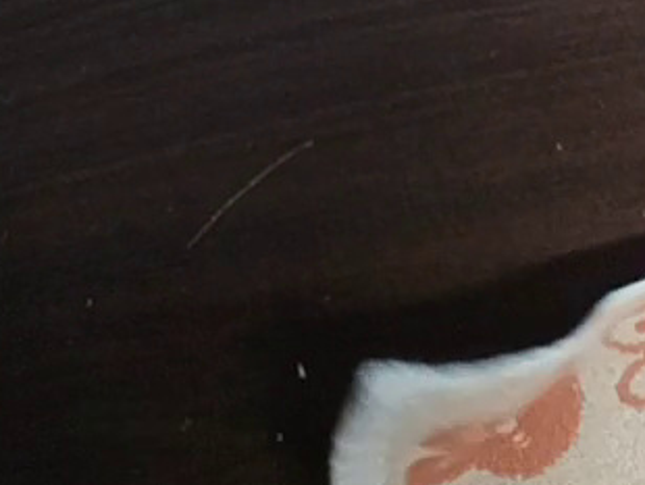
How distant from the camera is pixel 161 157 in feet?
0.771

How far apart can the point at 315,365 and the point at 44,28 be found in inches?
6.51

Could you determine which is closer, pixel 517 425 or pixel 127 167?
pixel 517 425

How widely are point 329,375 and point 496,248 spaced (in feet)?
0.226

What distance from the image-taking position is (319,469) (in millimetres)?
203

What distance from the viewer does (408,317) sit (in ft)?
0.718

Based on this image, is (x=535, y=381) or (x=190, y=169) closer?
(x=535, y=381)

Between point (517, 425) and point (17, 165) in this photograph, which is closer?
point (517, 425)

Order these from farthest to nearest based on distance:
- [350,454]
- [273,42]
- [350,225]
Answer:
[273,42] → [350,225] → [350,454]

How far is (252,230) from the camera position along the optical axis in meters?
0.227

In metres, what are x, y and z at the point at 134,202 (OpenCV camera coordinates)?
(-0.063, -0.013, 0.229)

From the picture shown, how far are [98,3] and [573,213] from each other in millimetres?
197

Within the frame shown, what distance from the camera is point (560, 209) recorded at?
0.760 ft

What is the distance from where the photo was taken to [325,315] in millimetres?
219

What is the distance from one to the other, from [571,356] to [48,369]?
0.167 metres

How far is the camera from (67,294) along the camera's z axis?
219mm

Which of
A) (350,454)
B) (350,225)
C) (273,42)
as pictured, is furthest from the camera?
(273,42)

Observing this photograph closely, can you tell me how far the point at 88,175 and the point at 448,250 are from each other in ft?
0.409

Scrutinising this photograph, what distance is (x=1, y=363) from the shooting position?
0.692 feet

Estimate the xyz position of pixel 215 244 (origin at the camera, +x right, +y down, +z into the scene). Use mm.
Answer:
(-35, 1, 225)

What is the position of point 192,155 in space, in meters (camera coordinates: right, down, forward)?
(-0.045, -0.029, 0.236)

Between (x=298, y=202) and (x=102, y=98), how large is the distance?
0.270ft

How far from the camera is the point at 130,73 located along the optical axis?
0.246m
